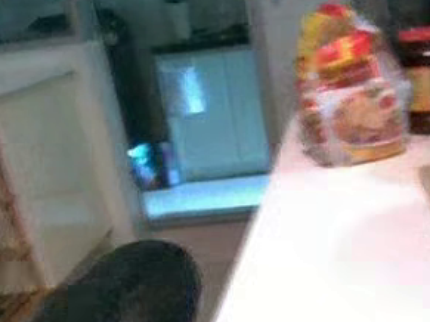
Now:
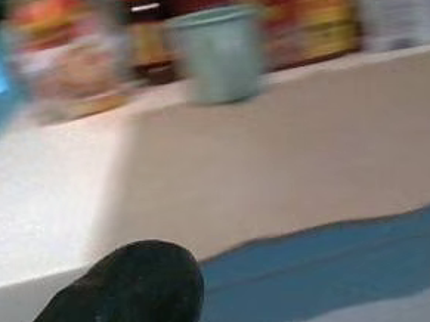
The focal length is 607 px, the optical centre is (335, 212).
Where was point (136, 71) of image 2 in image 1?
[410, 118]
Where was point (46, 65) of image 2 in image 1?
[339, 106]
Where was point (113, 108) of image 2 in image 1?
[393, 156]
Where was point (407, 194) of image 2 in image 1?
out of view
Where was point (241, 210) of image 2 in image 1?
out of view
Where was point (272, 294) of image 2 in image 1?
out of view
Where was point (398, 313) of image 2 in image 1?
out of view
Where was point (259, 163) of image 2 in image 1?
out of view
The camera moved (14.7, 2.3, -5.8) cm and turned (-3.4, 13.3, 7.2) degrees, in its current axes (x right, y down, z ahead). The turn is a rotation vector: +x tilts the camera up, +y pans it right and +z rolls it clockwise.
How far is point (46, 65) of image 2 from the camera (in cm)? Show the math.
In image 1: (339, 106)
Lens distortion: small
Without the rotation = (339, 106) rotated by (3.4, -13.3, -7.2) degrees = (179, 74)
Parallax in x = 179 - 46 = 133 px
Pixels from centre = 179 - 335 = -156 px
Depth = (focal length × move right - pixels from centre × move ahead) / parallax = (607 × 14.7 - (-156) × (-5.8)) / 133 = (8922.9 - 904.8) / 133 = 8018.1 / 133 = 60.3 cm
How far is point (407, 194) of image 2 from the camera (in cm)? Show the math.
In image 1: out of view, so can't triangulate
Depth by eye ≈ 34.5 cm
